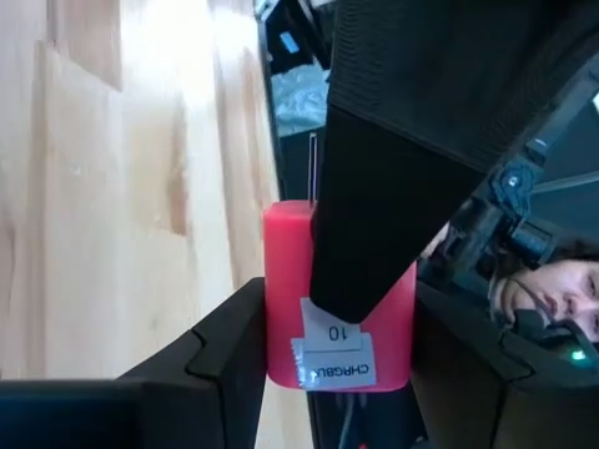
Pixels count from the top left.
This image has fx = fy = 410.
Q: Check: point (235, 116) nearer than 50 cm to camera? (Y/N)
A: Y
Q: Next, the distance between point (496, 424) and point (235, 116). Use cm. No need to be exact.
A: 29 cm
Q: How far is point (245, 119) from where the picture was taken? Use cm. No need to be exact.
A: 33 cm
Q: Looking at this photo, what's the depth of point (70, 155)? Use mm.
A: 155 mm
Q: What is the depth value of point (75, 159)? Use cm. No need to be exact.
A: 16 cm
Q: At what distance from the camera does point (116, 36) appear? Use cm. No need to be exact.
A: 20 cm
